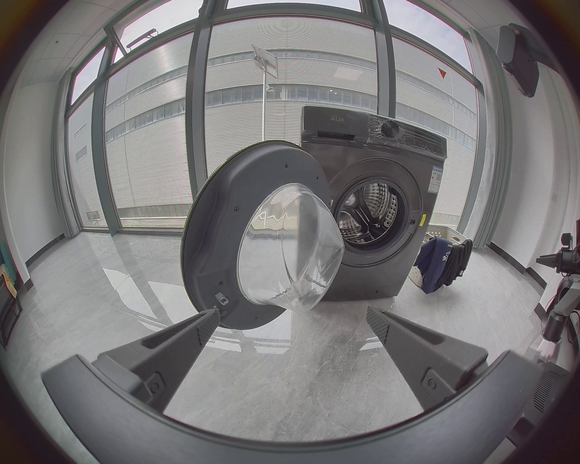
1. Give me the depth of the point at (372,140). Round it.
Roughly 43cm.
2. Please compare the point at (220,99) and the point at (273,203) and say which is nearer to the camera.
The point at (273,203).
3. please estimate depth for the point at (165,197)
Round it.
Roughly 130cm.
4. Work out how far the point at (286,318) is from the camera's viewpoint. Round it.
Roughly 68cm.
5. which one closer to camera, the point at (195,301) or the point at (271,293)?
The point at (195,301).
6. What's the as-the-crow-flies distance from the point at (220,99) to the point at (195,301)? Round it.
Roughly 144cm.
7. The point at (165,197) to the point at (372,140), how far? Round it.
Roughly 174cm.
